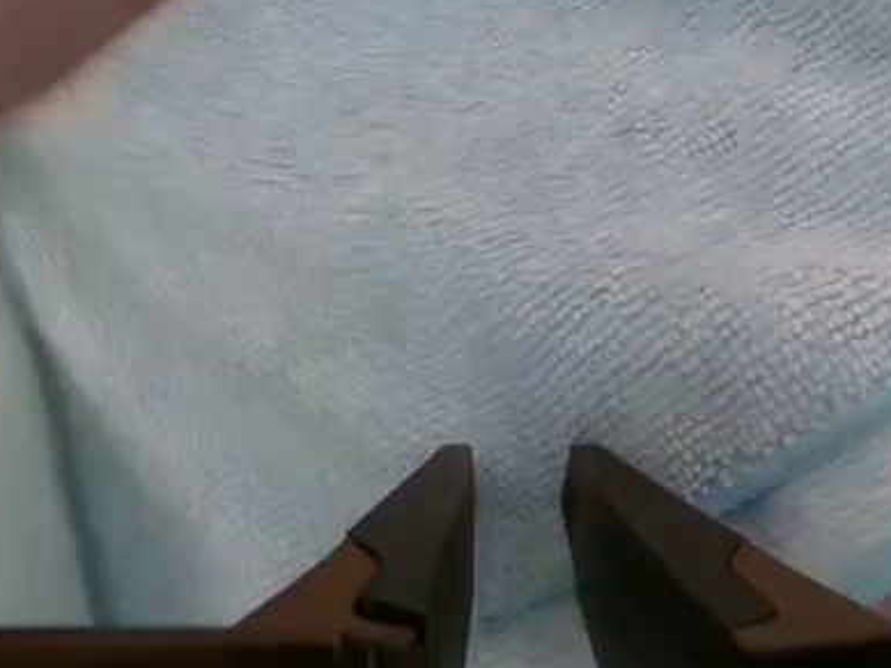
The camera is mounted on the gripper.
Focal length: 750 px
[request] Please estimate how far the cloth at [701, 200] lies ahead of the gripper tips along its pointing axis. Use centimeters.
[reply] 2.5 cm.
[request] Is the pointing axis of your fingers within 3 cm of the cloth at [701, 200]?
[reply] Nope.
